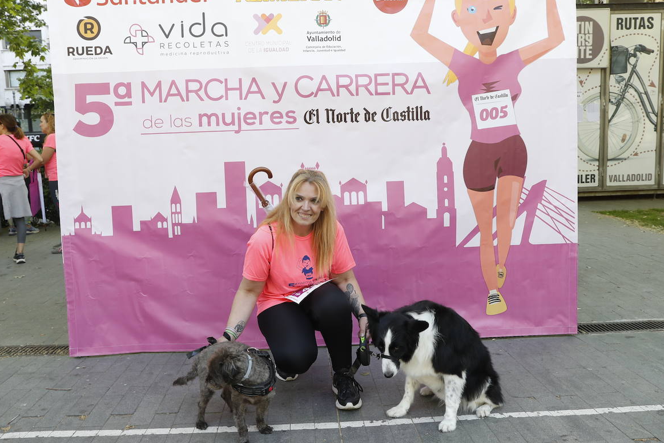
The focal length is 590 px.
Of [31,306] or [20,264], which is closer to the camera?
[31,306]

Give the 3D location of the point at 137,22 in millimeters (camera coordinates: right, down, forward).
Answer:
(-1438, -1475, 4300)

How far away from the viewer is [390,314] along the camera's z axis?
3.37 meters

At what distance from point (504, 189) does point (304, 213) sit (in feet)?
5.97

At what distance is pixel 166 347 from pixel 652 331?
3.97m

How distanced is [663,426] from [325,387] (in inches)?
80.2

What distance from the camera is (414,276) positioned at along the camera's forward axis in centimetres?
474

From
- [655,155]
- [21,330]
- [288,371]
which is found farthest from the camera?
[655,155]

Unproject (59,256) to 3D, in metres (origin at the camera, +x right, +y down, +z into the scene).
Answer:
(-3.93, 0.51, 8.35)

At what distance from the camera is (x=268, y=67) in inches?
174

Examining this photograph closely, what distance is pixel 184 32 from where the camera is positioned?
171 inches

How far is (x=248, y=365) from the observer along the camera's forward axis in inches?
125

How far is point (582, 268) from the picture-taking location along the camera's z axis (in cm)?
698

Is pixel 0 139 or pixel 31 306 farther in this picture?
pixel 0 139

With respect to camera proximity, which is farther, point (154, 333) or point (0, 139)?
point (0, 139)

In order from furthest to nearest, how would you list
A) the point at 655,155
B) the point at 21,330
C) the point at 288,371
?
the point at 655,155 → the point at 21,330 → the point at 288,371

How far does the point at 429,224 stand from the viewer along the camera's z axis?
184 inches

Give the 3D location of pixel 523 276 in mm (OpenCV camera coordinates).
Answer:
(1539, 441, 4771)

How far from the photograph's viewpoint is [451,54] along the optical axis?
14.8 feet

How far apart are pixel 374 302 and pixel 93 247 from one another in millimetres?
2242

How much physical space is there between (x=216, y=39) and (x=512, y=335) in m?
3.30

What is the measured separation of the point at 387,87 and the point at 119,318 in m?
2.76

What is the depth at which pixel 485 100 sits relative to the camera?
457 cm
